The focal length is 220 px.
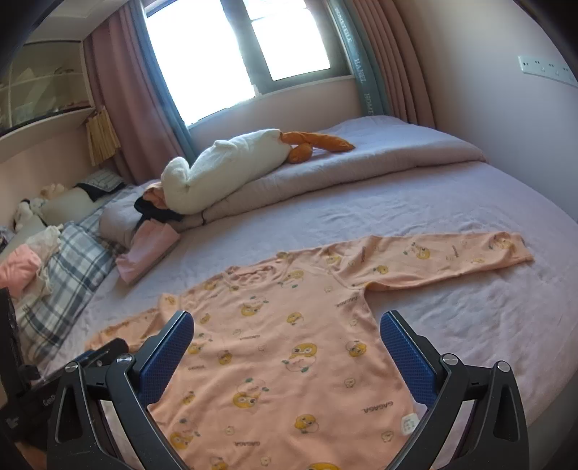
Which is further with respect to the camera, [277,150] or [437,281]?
[277,150]

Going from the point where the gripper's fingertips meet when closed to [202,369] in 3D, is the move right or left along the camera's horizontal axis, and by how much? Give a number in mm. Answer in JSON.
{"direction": "left", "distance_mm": 131}

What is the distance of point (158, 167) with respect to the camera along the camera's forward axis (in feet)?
4.471

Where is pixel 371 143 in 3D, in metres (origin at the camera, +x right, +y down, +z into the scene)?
(0.347, -0.439, 0.809)

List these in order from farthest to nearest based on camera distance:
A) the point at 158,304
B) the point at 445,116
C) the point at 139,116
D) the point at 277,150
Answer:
the point at 139,116, the point at 445,116, the point at 277,150, the point at 158,304

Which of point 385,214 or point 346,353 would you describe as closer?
point 346,353

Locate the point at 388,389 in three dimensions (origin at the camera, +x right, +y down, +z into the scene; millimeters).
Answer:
(110, 154, 191)

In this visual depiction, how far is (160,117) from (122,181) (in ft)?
1.747

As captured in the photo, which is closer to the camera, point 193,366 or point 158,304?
point 193,366

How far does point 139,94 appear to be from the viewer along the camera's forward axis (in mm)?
1036

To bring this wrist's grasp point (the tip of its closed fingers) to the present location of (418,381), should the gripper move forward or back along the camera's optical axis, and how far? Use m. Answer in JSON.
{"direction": "back", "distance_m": 0.063}

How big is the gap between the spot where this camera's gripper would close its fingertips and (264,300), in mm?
259

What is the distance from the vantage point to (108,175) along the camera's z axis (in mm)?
1135

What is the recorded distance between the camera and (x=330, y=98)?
1233 mm

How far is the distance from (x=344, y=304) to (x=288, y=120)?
54.48 inches

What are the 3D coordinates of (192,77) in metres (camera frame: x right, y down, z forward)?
(-0.723, -1.289, 1.194)

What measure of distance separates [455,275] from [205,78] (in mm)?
1842

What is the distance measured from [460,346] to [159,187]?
96.4 centimetres

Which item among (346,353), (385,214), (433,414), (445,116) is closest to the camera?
(433,414)

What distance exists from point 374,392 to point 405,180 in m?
0.591

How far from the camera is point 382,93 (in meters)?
1.097

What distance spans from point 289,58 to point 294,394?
1.838 meters

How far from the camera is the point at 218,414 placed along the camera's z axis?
0.215 metres

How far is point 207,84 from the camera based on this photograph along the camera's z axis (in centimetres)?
125.3

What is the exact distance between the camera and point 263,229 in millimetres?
603

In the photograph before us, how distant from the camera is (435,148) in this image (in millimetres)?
582

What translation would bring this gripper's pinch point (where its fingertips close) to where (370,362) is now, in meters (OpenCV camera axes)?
(0.095, 0.097, 0.096)
